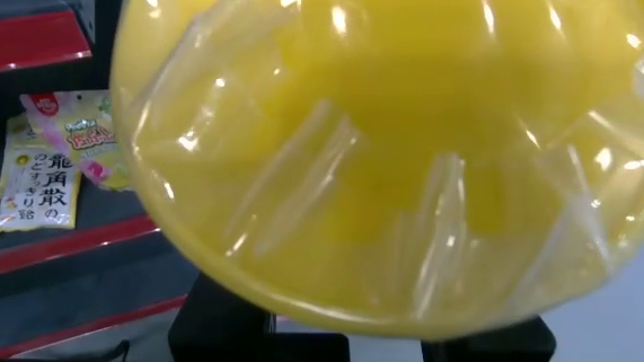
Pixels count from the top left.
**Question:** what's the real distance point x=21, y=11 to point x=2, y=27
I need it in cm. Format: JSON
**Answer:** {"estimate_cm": 2.1}

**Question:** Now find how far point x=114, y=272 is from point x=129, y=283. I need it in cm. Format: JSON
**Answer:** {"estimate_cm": 5.4}

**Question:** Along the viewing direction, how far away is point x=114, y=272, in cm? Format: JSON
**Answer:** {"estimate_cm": 99.8}

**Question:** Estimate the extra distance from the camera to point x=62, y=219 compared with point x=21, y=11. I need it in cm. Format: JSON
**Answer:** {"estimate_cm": 33.3}

